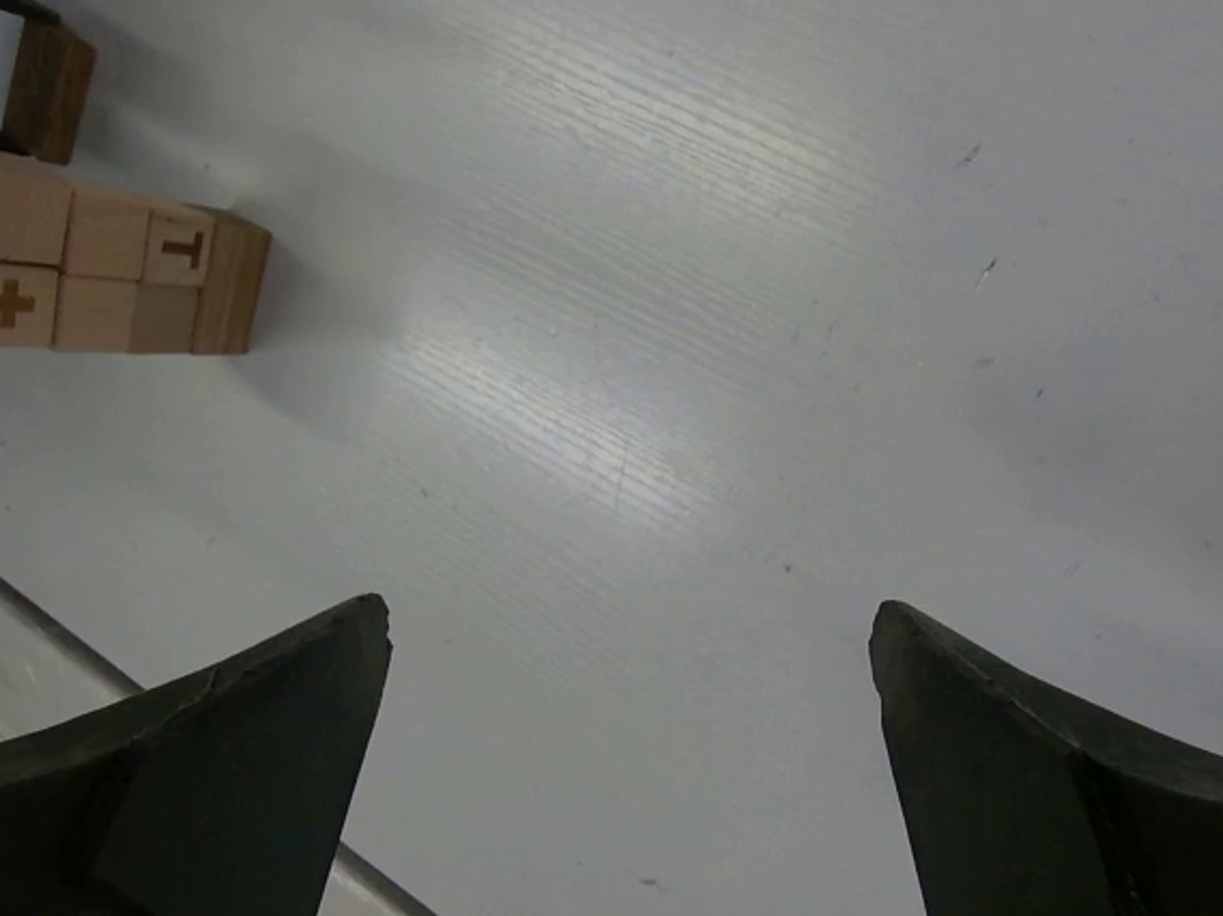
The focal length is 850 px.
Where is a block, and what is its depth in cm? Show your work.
Location: (117, 317)
Edge pixels: (57, 313), (192, 325)
Size in pixels = sqrt((192 - 57)^2 + (325 - 313)^2) = 136 px
Actual size: about 5.4 cm
Depth = focal length * actual size / size in pixels = 850 * 5.4 / 136 = 33.8 cm
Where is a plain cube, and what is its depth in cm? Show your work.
Location: (108, 224)
Edge pixels: (101, 276), (113, 191)
Size in pixels = sqrt((113 - 101)^2 + (276 - 191)^2) = 86 px
Actual size: about 3.2 cm
Depth = focal length * actual size / size in pixels = 850 * 3.2 / 86 = 31.6 cm
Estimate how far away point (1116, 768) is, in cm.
7.5
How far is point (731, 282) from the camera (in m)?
0.302
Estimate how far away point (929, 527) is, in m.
0.292
